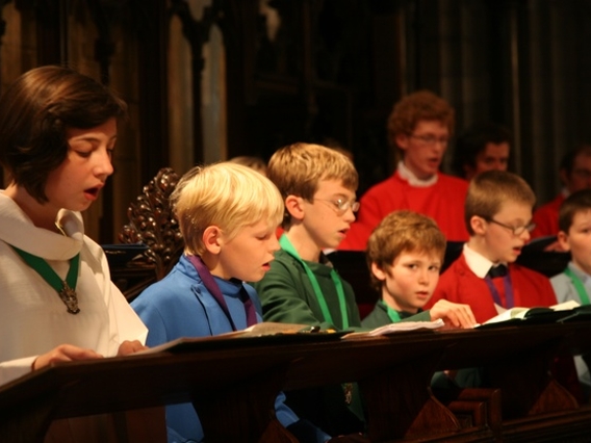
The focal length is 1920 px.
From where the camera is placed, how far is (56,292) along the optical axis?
4.64m

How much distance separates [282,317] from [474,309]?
1.83 metres

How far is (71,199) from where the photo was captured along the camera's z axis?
4579 millimetres

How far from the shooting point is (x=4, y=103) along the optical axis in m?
4.56

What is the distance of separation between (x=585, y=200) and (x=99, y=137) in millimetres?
4711

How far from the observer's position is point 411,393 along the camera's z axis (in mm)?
5679

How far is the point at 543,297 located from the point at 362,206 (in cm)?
191

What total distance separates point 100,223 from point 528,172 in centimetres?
564

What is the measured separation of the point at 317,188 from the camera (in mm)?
6998

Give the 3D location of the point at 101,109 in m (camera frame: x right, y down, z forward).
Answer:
(-0.47, -0.27, 4.63)

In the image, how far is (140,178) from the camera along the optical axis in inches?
411

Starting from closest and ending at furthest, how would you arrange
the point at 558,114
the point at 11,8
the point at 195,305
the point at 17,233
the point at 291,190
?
1. the point at 17,233
2. the point at 195,305
3. the point at 291,190
4. the point at 11,8
5. the point at 558,114

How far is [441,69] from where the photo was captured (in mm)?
14443

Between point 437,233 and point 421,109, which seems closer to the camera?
point 437,233

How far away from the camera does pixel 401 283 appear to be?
726cm

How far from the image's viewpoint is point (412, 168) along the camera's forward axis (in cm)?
1064

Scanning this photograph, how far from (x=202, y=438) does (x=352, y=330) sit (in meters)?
0.54

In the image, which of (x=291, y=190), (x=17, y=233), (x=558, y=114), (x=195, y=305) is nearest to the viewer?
(x=17, y=233)

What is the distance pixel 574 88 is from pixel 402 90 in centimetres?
285

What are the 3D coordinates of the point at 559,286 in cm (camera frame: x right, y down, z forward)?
(123, 30, 894)

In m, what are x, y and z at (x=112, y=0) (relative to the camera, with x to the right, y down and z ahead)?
(-0.93, -1.12, 9.72)

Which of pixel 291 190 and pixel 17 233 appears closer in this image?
pixel 17 233

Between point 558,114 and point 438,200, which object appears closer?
point 438,200
